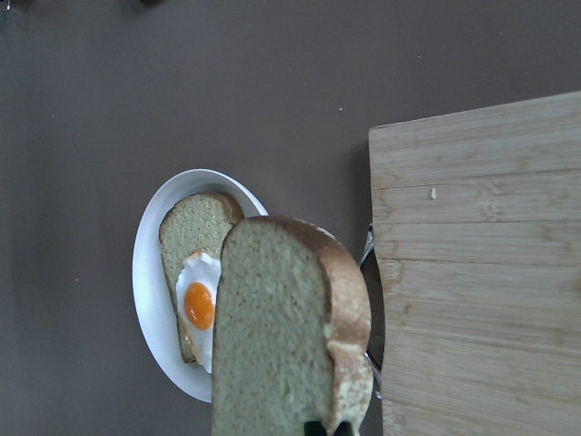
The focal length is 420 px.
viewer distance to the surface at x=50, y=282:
61.2 cm
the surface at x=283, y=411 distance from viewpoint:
14.0 cm
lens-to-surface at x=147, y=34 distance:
45.4 cm
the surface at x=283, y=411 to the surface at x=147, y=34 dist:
43.6 cm
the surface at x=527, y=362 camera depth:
22.1 cm
